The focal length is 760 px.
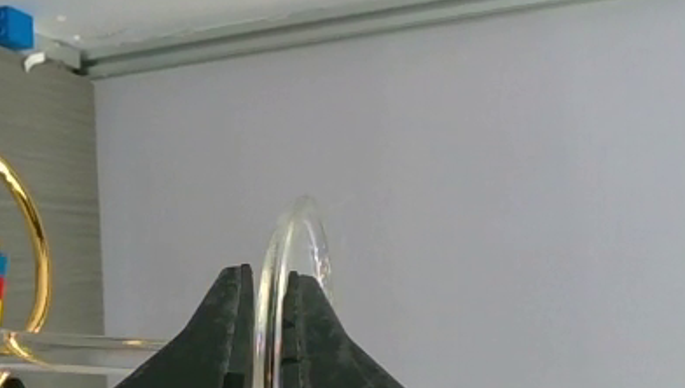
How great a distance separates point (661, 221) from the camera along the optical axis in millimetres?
733

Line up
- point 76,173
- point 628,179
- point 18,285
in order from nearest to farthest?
point 18,285, point 628,179, point 76,173

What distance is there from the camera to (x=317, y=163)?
811mm

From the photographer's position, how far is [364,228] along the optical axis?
0.795 metres

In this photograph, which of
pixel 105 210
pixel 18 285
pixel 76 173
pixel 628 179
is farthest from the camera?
pixel 105 210

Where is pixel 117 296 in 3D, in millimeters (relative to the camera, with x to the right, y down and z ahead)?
(-253, 115, 830)

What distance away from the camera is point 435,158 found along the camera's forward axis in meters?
0.784

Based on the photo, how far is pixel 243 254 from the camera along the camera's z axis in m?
0.822

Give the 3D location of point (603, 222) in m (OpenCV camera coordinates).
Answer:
(0.247, 0.027, 0.744)

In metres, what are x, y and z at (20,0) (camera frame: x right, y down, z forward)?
(-0.298, -0.178, 0.671)

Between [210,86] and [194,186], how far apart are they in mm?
114

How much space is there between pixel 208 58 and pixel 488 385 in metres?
0.455

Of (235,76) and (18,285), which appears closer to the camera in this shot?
(18,285)

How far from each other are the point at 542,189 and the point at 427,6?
216 millimetres

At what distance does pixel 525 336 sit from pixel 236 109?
0.384m

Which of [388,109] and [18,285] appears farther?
[388,109]

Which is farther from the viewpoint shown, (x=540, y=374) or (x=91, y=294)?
(x=91, y=294)

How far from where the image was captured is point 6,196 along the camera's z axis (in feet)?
2.198

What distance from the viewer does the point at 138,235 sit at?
2.773ft

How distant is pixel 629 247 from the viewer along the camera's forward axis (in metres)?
0.738

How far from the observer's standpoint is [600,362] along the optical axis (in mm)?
737

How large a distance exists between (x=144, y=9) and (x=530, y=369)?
20.33 inches

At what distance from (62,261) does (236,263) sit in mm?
186
